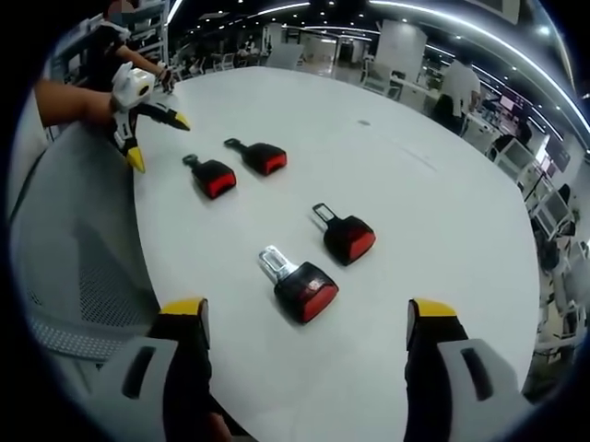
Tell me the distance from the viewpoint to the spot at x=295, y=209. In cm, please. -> approx. 28.0 cm
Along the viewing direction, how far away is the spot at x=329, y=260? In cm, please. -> approx. 23.0 cm
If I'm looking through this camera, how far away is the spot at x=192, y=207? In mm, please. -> approx. 262 mm
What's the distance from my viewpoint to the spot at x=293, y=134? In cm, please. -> approx. 44.0 cm
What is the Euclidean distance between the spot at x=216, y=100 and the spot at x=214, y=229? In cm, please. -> approx. 60.3 cm
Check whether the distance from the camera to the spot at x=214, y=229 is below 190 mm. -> no
